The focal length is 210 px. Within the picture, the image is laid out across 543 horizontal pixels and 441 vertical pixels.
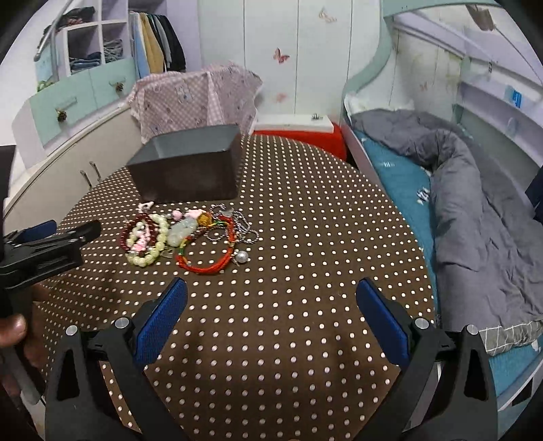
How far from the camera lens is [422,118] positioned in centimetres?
101.9

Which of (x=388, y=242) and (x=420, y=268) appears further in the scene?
(x=388, y=242)

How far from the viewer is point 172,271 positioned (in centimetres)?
18.5

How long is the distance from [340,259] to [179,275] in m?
0.154

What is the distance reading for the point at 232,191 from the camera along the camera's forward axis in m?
0.252

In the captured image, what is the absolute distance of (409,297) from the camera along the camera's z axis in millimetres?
153

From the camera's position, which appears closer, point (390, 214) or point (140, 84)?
point (390, 214)

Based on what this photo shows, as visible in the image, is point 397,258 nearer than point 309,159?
Yes

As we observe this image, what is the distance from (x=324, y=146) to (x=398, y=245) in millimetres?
1304

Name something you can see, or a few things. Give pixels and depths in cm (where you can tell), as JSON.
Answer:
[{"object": "grey duvet", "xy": [475, 204]}, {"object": "dark grey open box", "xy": [190, 166], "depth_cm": 22.2}, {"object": "silver chain", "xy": [244, 231]}, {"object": "jade pendant", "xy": [182, 231], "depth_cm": 21.4}, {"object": "pale green bead bracelet", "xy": [149, 256]}, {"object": "table", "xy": [305, 237], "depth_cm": 21.1}]

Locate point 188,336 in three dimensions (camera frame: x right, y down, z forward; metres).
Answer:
(-0.065, 0.091, 0.139)

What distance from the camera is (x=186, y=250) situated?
0.202 metres

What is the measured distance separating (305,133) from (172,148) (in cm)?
124.7

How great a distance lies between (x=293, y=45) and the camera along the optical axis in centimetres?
113.2

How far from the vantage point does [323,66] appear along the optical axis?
4.008 ft

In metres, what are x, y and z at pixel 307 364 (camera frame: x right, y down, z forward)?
(0.027, 0.103, 0.123)

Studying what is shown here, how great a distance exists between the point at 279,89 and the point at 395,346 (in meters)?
1.716

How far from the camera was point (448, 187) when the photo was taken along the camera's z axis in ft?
1.665
